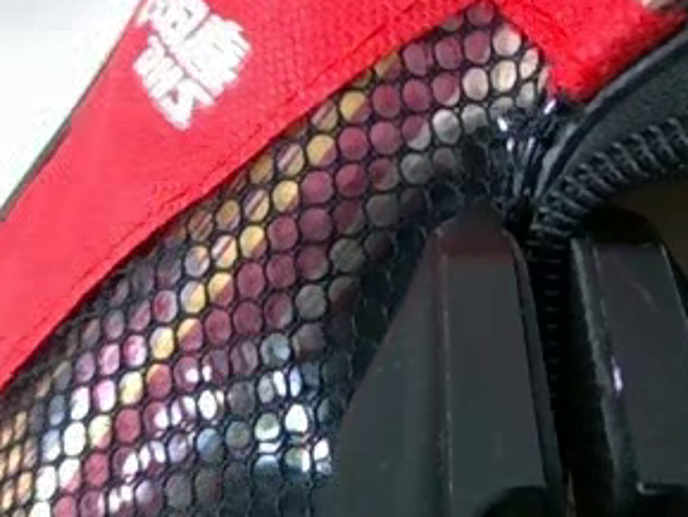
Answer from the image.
Prompt: What's the depth of the spot at (96, 439) in this frame (centimeters)? A rough figure will do. Spell it out.
Response: thirteen centimetres

Prompt: More than 6 centimetres between the camera and the spot at (484, 191)? (Y/N)
Response: Y

Prompt: need distance the spot at (646, 110) to the spot at (484, 191)
(in centimeters) A rough figure will do. Spell it out.
Response: two centimetres

Prompt: The spot at (360, 217) is further than the spot at (605, 1) by how much (centimeters)? A rough figure will do. Spell it out.
Response: two centimetres

Prompt: For this image, is the spot at (646, 110) less than 3 centimetres away from the camera? (Y/N)
Response: N

